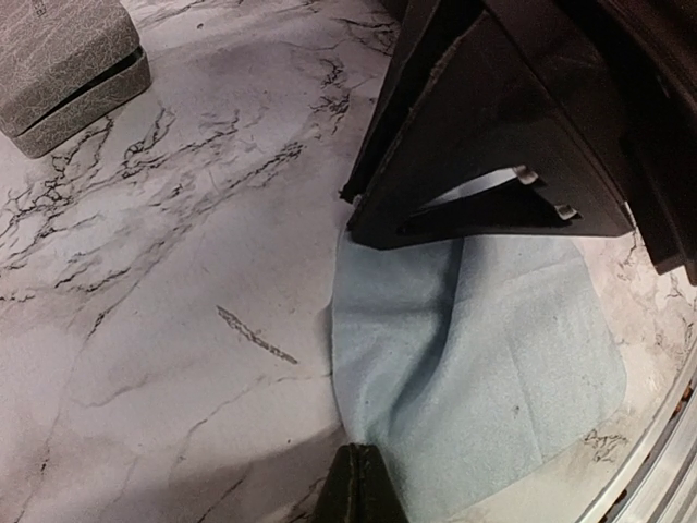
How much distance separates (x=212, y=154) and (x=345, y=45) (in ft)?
0.298

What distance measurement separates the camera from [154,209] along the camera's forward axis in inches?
4.41

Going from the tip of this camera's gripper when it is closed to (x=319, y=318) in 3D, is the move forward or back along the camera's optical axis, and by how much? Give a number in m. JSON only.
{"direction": "forward", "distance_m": 0.017}

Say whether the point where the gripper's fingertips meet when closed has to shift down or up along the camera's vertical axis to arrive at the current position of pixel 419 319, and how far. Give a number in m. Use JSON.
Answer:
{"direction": "up", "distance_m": 0.037}

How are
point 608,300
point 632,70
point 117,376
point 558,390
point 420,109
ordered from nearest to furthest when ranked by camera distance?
point 632,70, point 420,109, point 117,376, point 558,390, point 608,300

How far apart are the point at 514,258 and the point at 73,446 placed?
0.162m

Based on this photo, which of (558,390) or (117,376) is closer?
(117,376)

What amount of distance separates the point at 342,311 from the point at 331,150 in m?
0.061

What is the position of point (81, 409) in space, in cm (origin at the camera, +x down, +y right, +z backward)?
(4.3, -8.4, -8.5)

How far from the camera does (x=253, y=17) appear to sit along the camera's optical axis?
0.517 ft

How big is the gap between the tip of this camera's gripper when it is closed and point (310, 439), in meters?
0.015

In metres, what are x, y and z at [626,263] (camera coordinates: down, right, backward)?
(-0.003, 0.131, -0.144)

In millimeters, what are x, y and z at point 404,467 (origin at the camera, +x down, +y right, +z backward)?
(58, 14, -96)

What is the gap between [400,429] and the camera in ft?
0.329

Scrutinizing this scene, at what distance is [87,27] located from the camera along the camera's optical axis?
0.090m

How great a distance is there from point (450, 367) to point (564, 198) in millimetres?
62

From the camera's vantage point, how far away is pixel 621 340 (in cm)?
12.9

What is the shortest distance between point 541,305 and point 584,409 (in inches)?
1.75

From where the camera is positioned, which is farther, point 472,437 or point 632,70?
point 472,437

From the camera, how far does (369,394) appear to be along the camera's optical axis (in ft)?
0.337

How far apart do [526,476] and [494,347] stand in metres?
0.048

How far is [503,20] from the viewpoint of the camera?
0.045 m

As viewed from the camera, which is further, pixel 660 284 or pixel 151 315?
pixel 660 284

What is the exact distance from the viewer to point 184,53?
14.1cm

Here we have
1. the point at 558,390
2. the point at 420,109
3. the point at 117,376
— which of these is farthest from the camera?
the point at 558,390

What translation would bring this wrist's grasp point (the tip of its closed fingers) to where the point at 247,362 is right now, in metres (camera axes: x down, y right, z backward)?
(-0.026, -0.032, -0.009)

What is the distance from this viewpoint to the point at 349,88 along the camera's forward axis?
0.147m
